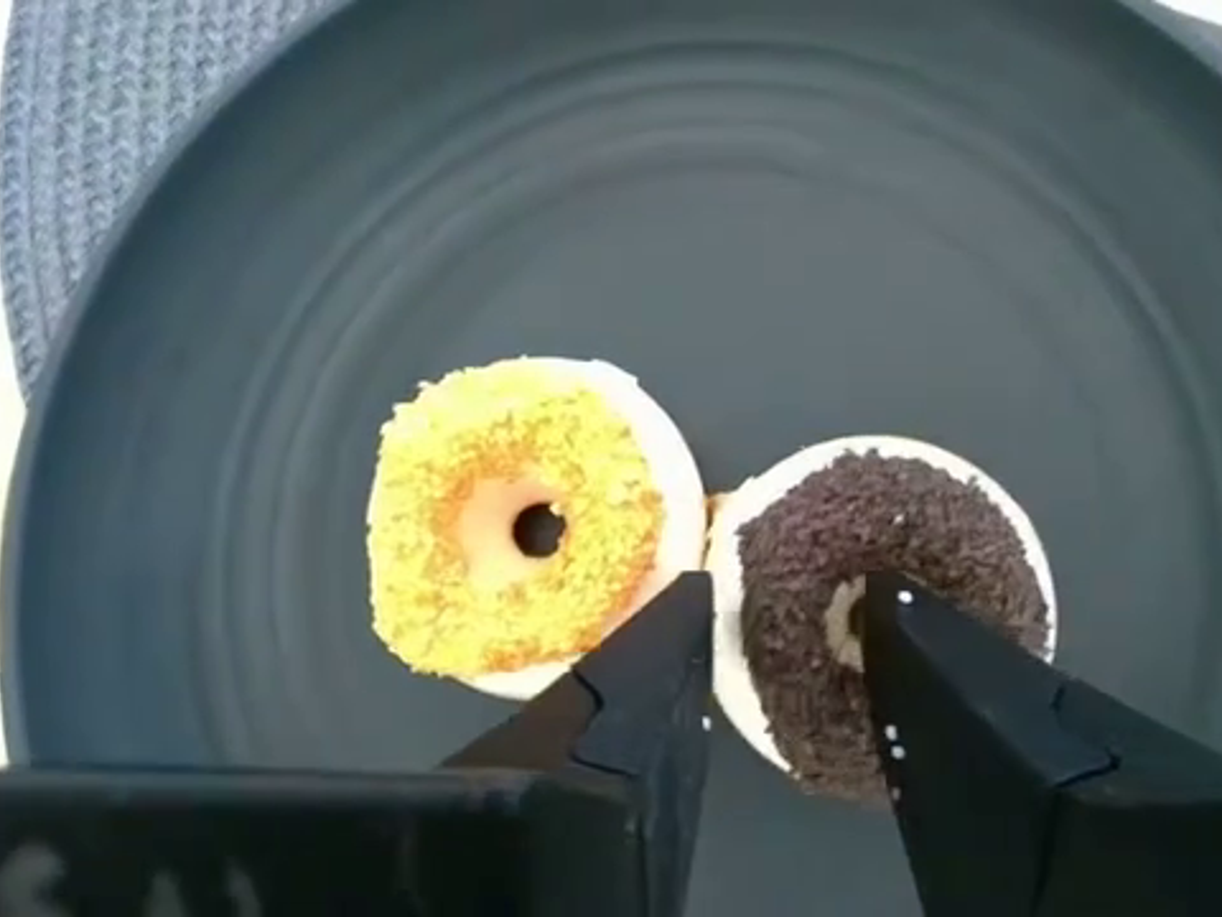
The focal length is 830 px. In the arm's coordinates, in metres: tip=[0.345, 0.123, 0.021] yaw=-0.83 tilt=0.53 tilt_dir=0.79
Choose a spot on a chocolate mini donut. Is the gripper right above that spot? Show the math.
Chocolate mini donut: pixel (887, 520)
Spot straight below the gripper: (765, 611)
Gap right in the image ≈ 0.016 m
Gap up in the image ≈ 0.011 m
Image right, in the arm's axes = (cos(yaw), sin(yaw)) = (cos(-0.83), sin(-0.83)) = (0.675, -0.738)
Image up, in the arm's axes = (-sin(yaw), cos(yaw)) = (0.738, 0.675)
Move = gap right × image right + gap up × image up = 0.016 × (0.675, -0.738) + 0.011 × (0.738, 0.675) = (0.019, -0.004) m
New position = tip + move = (0.345, 0.123) + (0.019, -0.004) = (0.364, 0.119) m
Distance to move = √(0.019² + (-0.004)²) = 0.019 m
Lined up (within 0.02 m)? 0.019 < 0.02, so yes
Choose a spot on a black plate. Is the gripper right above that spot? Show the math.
Black plate: pixel (176, 383)
Spot straight below the gripper: (765, 611)
Gap right in the image ≈ -0.083 m
Gap up in the image ≈ 0.032 m
Image right, in the arm's axes = (cos(yaw), sin(yaw)) = (cos(-0.83), sin(-0.83)) = (0.675, -0.738)
Image up, in the arm's axes = (-sin(yaw), cos(yaw)) = (0.738, 0.675)
Move = gap right × image right + gap up × image up = -0.083 × (0.675, -0.738) + 0.032 × (0.738, 0.675) = (-0.032, 0.083) m
New position = tip + move = (0.345, 0.123) + (-0.032, 0.083) = (0.313, 0.206) m
Distance to move = √((-0.032)² + 0.083²) = 0.089 m
Lined up (within 0.02 m)? 0.089 ≥ 0.02, so no
